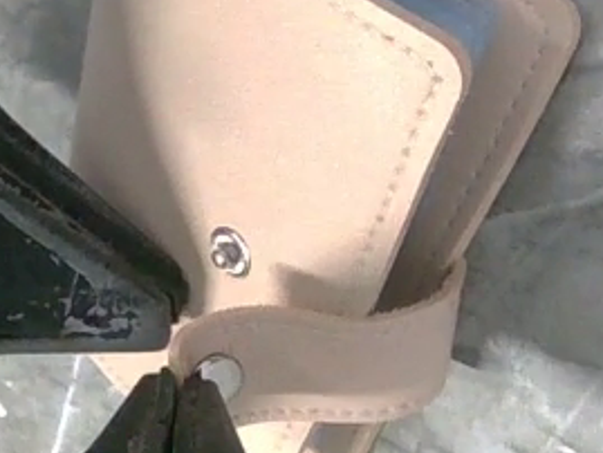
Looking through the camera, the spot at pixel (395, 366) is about 5.8 inches away.
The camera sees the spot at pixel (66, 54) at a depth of 8.1 inches.
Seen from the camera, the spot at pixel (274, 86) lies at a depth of 5.4 inches.
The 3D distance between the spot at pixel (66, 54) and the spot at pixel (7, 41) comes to 0.9 inches.
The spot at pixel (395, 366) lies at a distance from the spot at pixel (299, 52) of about 1.9 inches.
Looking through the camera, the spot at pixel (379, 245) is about 5.3 inches away.
